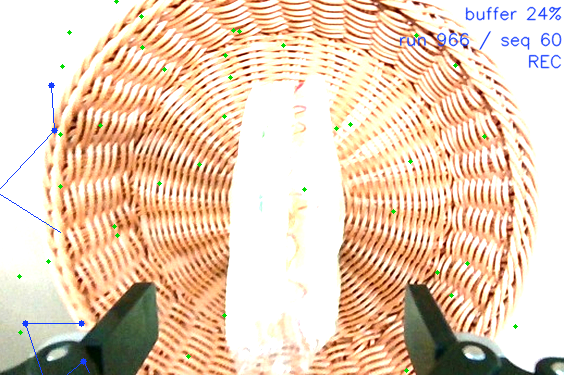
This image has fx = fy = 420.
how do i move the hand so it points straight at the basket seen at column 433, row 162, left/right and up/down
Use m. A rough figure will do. right by 0.09m, up by 0.03m
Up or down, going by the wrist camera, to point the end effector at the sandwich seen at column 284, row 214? up
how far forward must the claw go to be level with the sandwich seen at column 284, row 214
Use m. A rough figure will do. 0.03m
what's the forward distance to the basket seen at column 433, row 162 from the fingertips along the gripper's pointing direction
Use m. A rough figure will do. 0.12m
